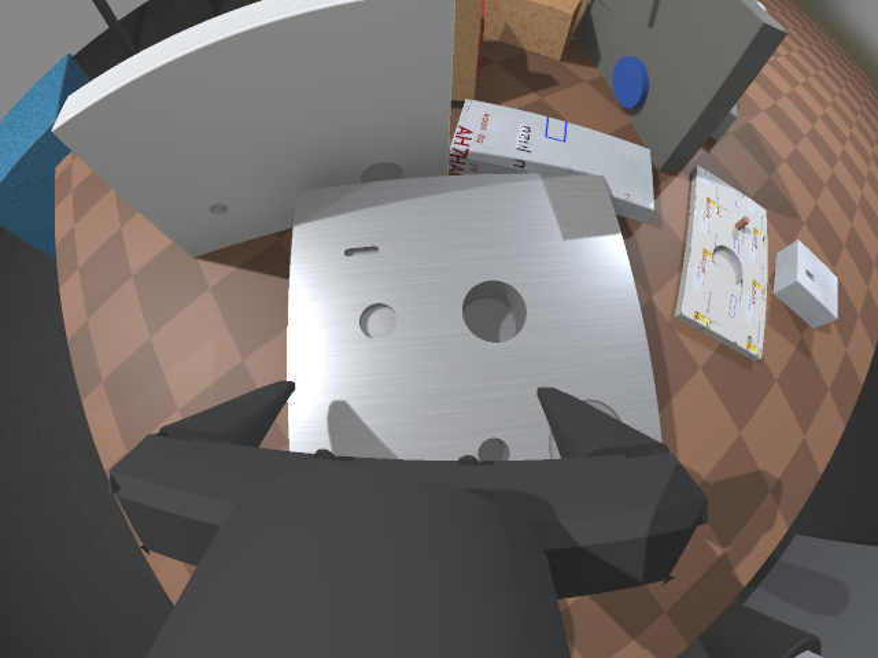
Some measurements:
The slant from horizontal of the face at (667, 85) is 90 degrees.
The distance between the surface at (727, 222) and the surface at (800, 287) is 80 millimetres.
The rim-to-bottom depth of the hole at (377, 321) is 4 millimetres.
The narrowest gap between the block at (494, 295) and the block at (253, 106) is 10 millimetres.
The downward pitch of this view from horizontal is 75 degrees.
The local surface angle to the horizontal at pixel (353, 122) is 90 degrees.
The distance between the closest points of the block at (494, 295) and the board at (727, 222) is 58 millimetres.
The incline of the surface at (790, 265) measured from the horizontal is 89 degrees.
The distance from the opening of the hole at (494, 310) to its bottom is 25 millimetres.
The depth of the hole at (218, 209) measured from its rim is 4 millimetres.
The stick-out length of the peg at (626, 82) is 7 millimetres.
